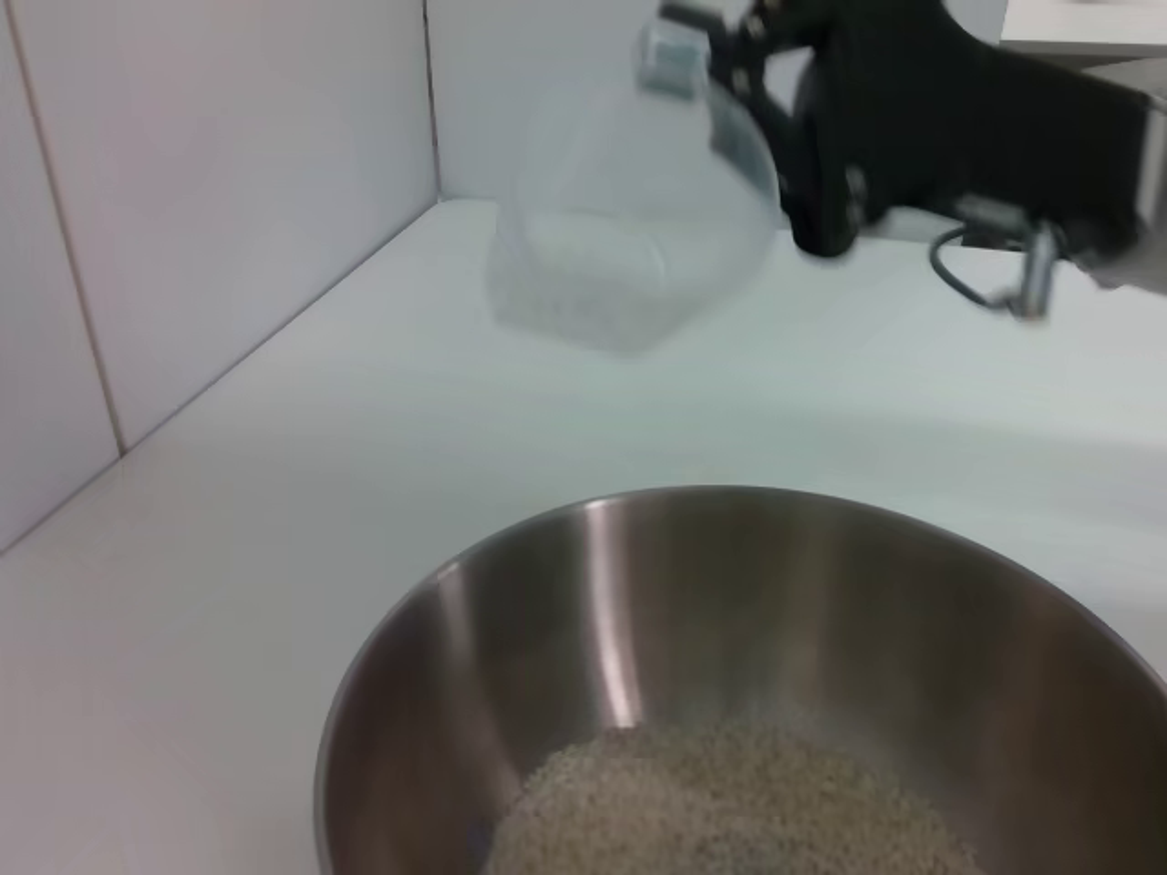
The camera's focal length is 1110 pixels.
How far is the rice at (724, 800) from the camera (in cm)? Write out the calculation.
Real span ≈ 12.9 cm
Edge pixels: (518, 800), (921, 800)
Span in the image = 921 − 518 = 403 px
Distance from the camera = focal length × real span ÷ span in the image = 1110 × 12.9 ÷ 403 = 35.5 cm
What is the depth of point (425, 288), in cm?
72.7
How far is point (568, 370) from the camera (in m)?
0.628
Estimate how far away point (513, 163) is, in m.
0.847
